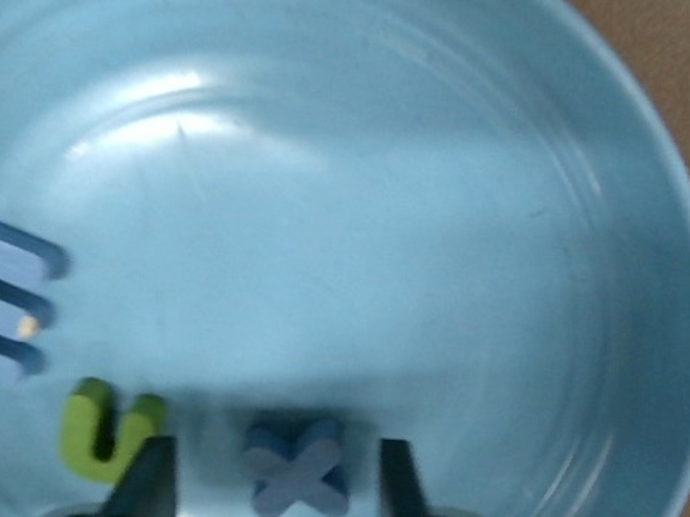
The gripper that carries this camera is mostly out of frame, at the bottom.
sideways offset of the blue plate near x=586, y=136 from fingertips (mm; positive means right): 62
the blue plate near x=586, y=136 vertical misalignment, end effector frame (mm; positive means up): 86
